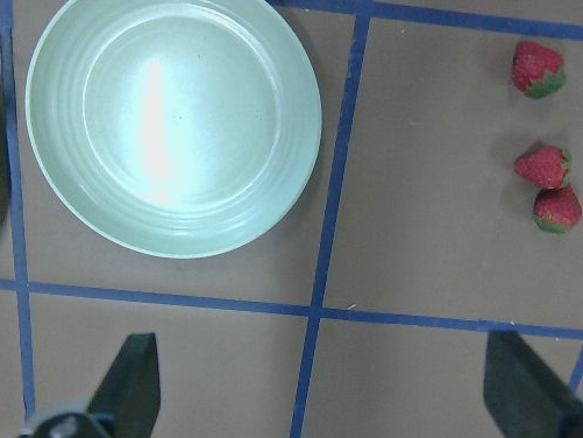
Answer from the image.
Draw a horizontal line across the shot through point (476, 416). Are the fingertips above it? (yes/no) yes
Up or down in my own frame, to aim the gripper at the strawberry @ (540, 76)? up
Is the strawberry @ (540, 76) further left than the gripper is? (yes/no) no
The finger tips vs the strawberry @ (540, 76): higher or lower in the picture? lower
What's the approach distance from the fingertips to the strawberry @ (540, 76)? ~8.8 inches
